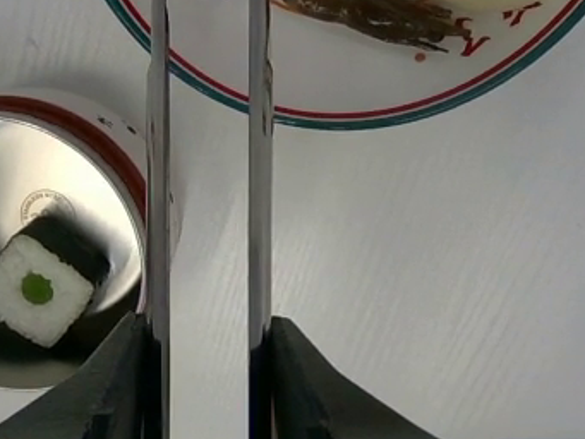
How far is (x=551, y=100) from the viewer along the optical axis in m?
0.268

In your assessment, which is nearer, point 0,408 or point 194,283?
point 194,283

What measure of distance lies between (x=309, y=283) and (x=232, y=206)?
4.8 cm

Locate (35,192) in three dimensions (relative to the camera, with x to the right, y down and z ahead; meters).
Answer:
(-0.109, -0.011, 0.276)

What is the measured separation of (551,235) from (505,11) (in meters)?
0.098

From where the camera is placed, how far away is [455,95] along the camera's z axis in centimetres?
24.7

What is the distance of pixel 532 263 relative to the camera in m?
0.289

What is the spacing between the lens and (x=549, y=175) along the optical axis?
10.92 inches

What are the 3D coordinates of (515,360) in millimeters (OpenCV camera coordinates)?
(96, 62, 303)

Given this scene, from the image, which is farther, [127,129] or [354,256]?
[354,256]

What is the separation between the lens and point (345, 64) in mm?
255

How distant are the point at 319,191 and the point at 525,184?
81 mm

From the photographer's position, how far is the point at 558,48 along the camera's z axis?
0.263 meters

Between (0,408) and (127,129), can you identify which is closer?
(127,129)

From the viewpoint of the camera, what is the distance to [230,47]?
0.834 ft

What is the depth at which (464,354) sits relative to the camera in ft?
0.991

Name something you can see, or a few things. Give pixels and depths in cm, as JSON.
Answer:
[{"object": "patterned plate", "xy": [484, 64], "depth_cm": 24.6}]

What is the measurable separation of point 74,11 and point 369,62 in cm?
11.6
